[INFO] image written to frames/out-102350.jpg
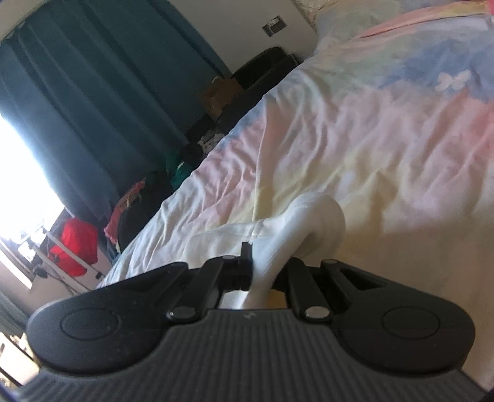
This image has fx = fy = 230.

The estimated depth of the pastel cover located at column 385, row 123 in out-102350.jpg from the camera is 10 inches.
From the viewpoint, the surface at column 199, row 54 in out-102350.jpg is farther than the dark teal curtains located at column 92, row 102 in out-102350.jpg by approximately 15 inches.
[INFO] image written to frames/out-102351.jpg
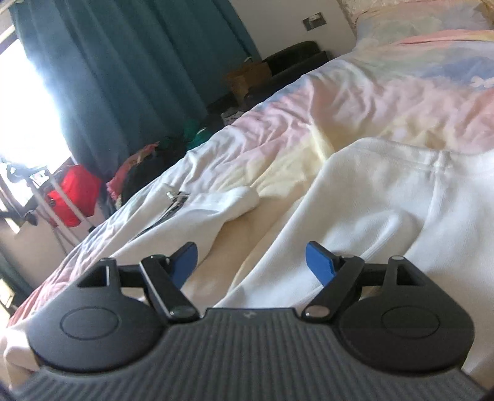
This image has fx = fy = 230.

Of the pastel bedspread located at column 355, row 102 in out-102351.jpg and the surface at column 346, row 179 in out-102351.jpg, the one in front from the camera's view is the surface at column 346, row 179 in out-102351.jpg.
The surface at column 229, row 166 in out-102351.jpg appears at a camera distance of 15 inches.
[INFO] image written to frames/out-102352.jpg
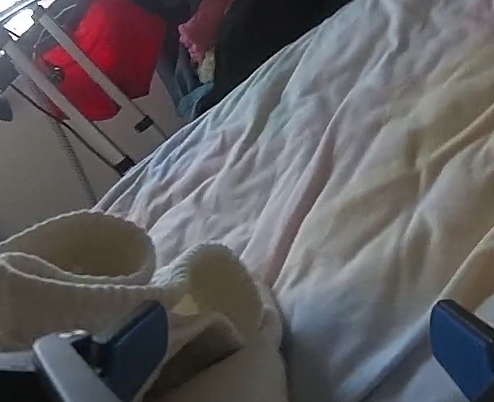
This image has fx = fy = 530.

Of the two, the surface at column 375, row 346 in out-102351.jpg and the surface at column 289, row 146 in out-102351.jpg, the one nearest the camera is the surface at column 375, row 346 in out-102351.jpg.
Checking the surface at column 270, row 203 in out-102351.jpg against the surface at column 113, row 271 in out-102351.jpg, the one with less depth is the surface at column 113, row 271 in out-102351.jpg.
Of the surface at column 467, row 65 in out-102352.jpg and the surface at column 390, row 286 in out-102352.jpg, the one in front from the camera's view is the surface at column 390, row 286 in out-102352.jpg.
